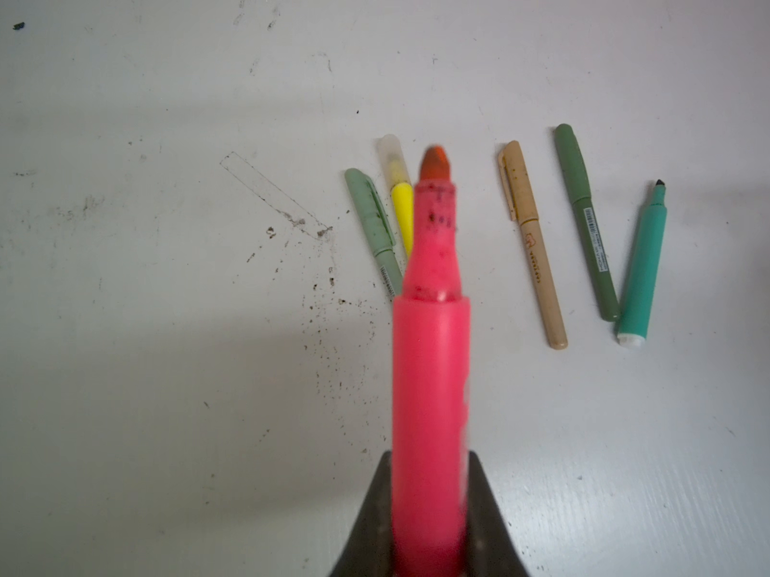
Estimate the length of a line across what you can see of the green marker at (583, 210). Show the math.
True span ≈ 13.5 cm
Endpoints: (562, 124), (610, 320)
Span in the image = sqrt((610 - 562)^2 + (320 - 124)^2) = 202 px
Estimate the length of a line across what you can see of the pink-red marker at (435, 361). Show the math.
True span ≈ 1.5 cm
Endpoints: (392, 361), (468, 362)
Span in the image = sqrt((468 - 392)^2 + (362 - 361)^2) = 76 px
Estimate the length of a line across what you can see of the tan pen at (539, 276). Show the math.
True span ≈ 13.4 cm
Endpoints: (506, 145), (558, 349)
Span in the image = sqrt((558 - 506)^2 + (349 - 145)^2) = 211 px
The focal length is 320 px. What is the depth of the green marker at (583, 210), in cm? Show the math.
Distance = focal length * true span / span in the image = 320 * 13.5 / 202 = 21.4 cm
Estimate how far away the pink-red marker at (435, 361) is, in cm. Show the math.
Distance = focal length * true span / span in the image = 320 * 1.5 / 76 = 6.3 cm
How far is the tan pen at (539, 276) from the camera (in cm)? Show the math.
Distance = focal length * true span / span in the image = 320 * 13.4 / 211 = 20.3 cm
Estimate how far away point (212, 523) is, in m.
0.161
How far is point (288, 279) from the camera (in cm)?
19.6
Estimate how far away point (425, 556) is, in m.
0.062
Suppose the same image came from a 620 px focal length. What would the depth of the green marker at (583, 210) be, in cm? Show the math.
Distance = focal length * true span / span in the image = 620 * 13.5 / 202 = 41.4 cm
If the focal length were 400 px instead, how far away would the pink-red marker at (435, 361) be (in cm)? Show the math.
Distance = focal length * true span / span in the image = 400 * 1.5 / 76 = 7.9 cm
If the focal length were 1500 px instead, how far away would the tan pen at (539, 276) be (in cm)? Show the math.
Distance = focal length * true span / span in the image = 1500 * 13.4 / 211 = 95.3 cm
